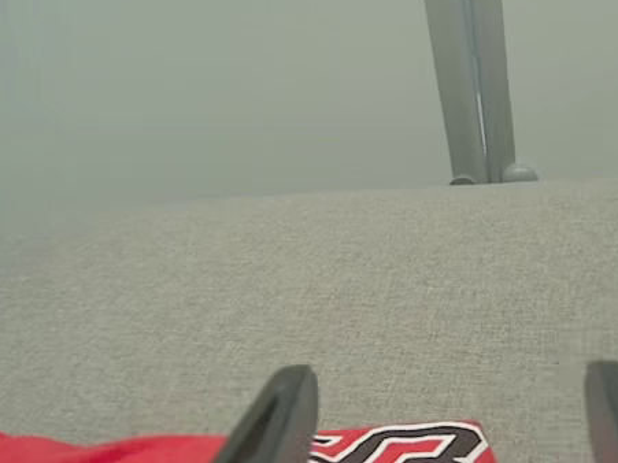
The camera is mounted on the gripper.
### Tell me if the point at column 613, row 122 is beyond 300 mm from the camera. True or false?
True.

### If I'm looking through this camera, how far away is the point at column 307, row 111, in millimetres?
The depth is 731 mm.

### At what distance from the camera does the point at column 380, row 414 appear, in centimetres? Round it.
Roughly 24 cm.

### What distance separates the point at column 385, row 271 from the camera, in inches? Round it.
I'd say 13 in.

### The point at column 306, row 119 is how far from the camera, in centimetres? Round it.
It's 74 cm away.

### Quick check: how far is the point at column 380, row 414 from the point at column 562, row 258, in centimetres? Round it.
Just about 12 cm.

